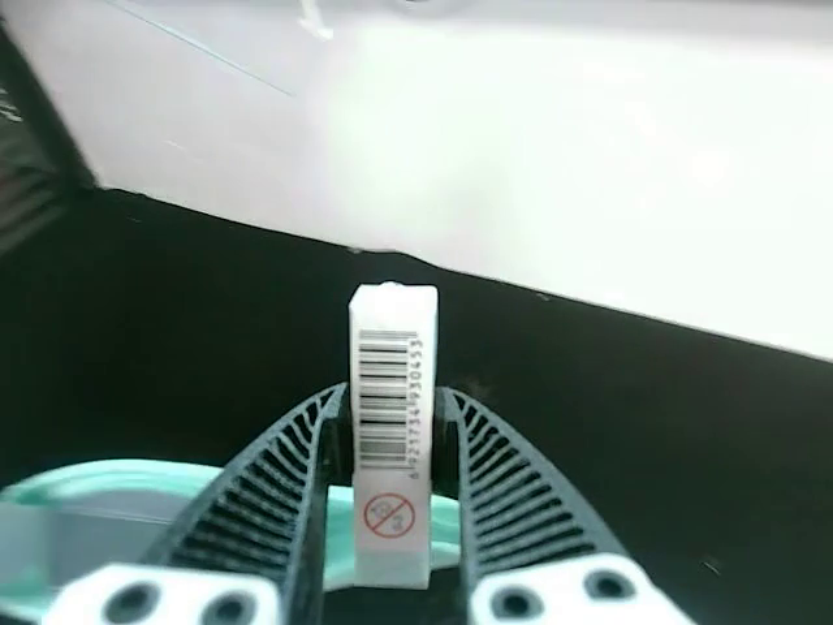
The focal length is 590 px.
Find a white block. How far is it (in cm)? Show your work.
Pixel: (393, 344)
Endpoints: (353, 434), (431, 434)
Size in pixels = 431 − 353 = 78 px
Physical size ≈ 1.6 cm
Depth = focal length × physical size / size in pixels = 590 × 1.6 / 78 = 12.1 cm
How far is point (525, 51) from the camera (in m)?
0.374
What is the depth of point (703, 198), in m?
0.394
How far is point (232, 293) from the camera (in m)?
0.575
